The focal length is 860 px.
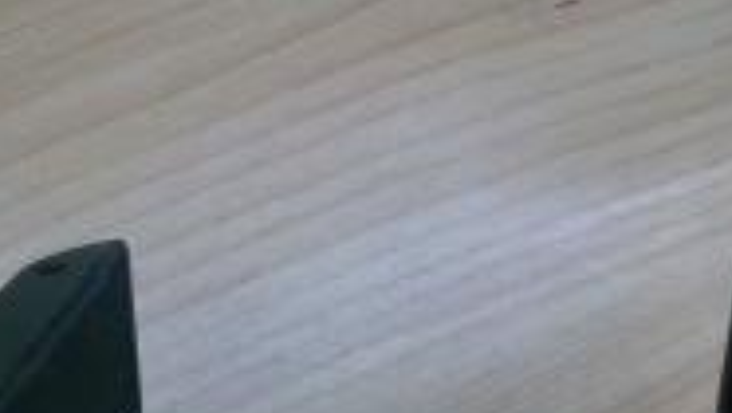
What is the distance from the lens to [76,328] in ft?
0.264

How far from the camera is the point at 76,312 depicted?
0.081 meters

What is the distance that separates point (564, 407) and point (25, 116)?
113 millimetres

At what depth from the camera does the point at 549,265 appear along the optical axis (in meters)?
0.156

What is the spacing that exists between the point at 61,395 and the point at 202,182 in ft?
0.280

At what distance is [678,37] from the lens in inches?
7.44

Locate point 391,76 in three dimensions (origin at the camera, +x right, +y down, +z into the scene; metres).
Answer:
(0.005, -0.026, 0.177)

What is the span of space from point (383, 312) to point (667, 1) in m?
0.102

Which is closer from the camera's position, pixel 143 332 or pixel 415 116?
pixel 143 332

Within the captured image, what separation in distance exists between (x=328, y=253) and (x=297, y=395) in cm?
2.7

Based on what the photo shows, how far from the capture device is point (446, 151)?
168 mm

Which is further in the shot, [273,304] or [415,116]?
[415,116]

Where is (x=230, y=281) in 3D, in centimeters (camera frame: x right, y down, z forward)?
(-2.4, 1.3, 14.9)

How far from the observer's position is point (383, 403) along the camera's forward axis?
139 mm

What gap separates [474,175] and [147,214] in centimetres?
6.2

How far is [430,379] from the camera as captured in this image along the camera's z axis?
14.2cm

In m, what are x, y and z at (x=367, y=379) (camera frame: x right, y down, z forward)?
(0.000, 0.029, 0.141)

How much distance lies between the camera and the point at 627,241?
0.160m

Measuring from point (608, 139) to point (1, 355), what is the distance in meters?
0.131

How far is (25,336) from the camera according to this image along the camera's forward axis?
0.245 feet

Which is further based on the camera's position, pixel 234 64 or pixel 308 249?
pixel 234 64
